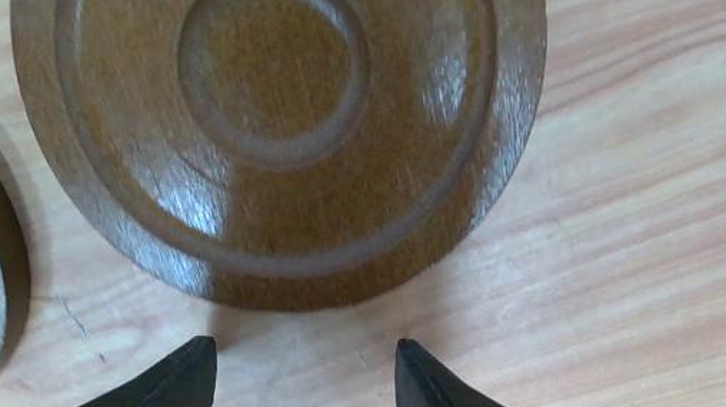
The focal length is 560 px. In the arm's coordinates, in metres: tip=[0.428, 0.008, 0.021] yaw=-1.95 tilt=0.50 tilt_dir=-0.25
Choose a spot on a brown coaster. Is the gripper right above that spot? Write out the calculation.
Brown coaster: at (285, 120)
Spot straight below the gripper: (304, 347)
Gap right in the image ≈ -0.003 m
Gap up in the image ≈ 0.060 m
Image right, in the arm's axes = (cos(yaw), sin(yaw)) = (cos(-1.95), sin(-1.95)) = (-0.370, -0.929)
Image up, in the arm's axes = (-sin(yaw), cos(yaw)) = (0.929, -0.370)
Move = gap right × image right + gap up × image up = -0.003 × (-0.370, -0.929) + 0.060 × (0.929, -0.370) = (0.057, -0.019) m
Goal = tip + move = (0.428, 0.008) + (0.057, -0.019) = (0.485, -0.011) m
Length of the move = √(0.057² + (-0.019)²) = 0.060 m
Lined up (within 0.02 m)? 0.060 ≥ 0.02, so no
